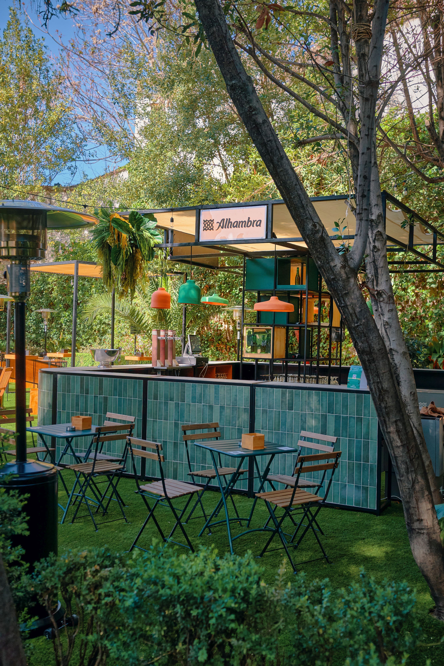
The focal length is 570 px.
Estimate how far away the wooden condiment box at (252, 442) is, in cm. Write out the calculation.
Edge pixels: (241, 441), (264, 441)
Real span: about 18.1 cm
Span in the image = 264 - 241 = 23 px
Distance = focal length * real span / span in the image = 570 * 18.1 / 23 = 448.6 cm
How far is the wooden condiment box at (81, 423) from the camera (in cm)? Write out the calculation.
Edge pixels: (71, 422), (91, 422)
Real span: about 18.4 cm
Span in the image = 91 - 71 = 20 px
Distance = focal length * real span / span in the image = 570 * 18.4 / 20 = 524.4 cm
